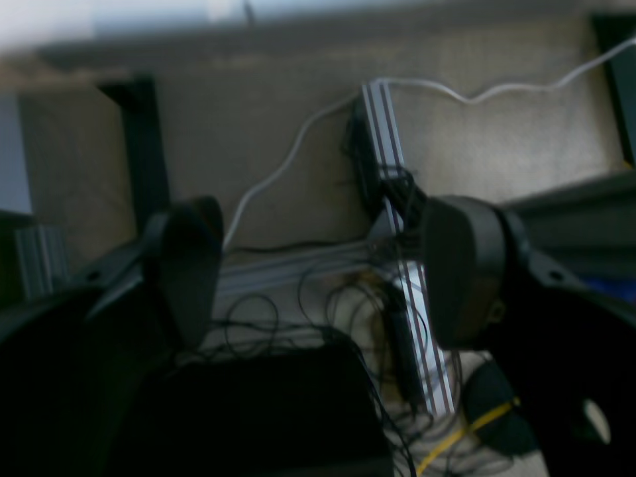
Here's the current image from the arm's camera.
The point at x=466, y=314 nearer to the lens than the point at x=120, y=90?

yes

The point at x=152, y=118 from the point at x=607, y=197, distance? I need it in cm.

around 94 centimetres

Along the viewing direction, how far away is the point at x=607, y=197? I need it in cm.

around 19 centimetres

Is distance camera to the point at x=148, y=151 smaller than 70 centimetres?

no

Kindly provide the distance between the point at x=342, y=340 and the point at x=120, y=90. I need it in cm.

around 77 centimetres

Estimate the distance that separates the point at x=148, y=151 and the point at x=199, y=130. I need it in cm.

around 13 centimetres

